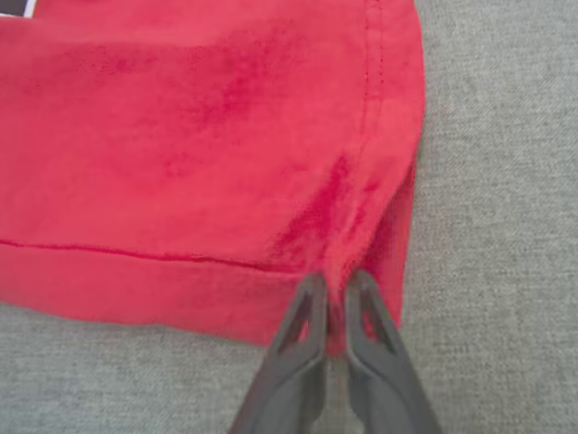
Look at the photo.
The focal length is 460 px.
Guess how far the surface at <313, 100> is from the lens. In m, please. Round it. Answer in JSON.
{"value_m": 0.15}
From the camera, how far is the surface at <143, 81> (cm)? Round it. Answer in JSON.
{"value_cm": 16}
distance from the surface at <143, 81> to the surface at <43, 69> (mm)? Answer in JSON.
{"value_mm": 35}
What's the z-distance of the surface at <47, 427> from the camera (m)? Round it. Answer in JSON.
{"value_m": 0.11}
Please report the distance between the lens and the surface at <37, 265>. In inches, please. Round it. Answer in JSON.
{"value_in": 5}
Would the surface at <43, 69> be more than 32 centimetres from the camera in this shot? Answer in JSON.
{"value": false}
